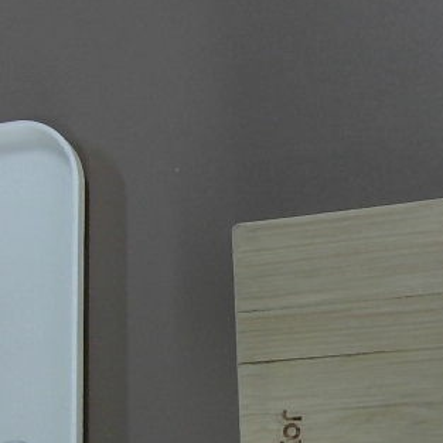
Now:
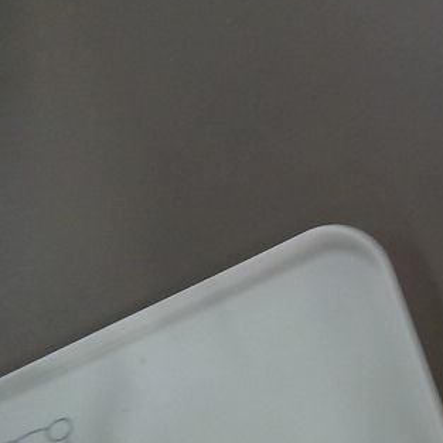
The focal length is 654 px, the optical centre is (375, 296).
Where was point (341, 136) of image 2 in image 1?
[85, 43]
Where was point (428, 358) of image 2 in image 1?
[92, 284]
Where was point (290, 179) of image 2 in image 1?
[25, 69]
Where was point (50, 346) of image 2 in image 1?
out of view
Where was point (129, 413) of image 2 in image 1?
out of view
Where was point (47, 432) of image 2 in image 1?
out of view
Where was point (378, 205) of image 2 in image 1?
[96, 122]
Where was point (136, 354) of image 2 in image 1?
out of view
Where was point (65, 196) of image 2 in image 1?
out of view
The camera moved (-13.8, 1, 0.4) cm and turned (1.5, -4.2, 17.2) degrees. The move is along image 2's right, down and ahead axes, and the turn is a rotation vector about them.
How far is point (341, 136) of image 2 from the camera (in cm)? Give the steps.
Same point in image 1: (85, 43)
Lens distortion: small
With the camera's turn undone = (85, 43) rotated by (-1.5, 4.2, -17.2) degrees = (86, 156)
Disparity in x = 86 - 341 = -255 px
Pixels from centre = 86 - 375 = -289 px
Depth = (focal length · move right - pixels from centre · move ahead) / disparity = (654 · (-13.8) - (-289) · 0.4) / (-255) = (-9025.2 - (-115.6)) / (-255) = -8909.6 / (-255) = 34.9 cm
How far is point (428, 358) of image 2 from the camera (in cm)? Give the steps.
Same point in image 1: (92, 284)
Lens distortion: small
With the camera's turn undone = (92, 284) rotated by (-1.5, 4.2, -17.2) degrees = (158, 376)
Disparity in x = 158 - 428 = -270 px
Pixels from centre = 158 - 375 = -217 px
Depth = (focal length · move right - pixels from centre · move ahead) / disparity = (654 · (-13.8) - (-217) · 0.4) / (-270) = (-9025.2 - (-86.8)) / (-270) = -8938.4 / (-270) = 33.1 cm
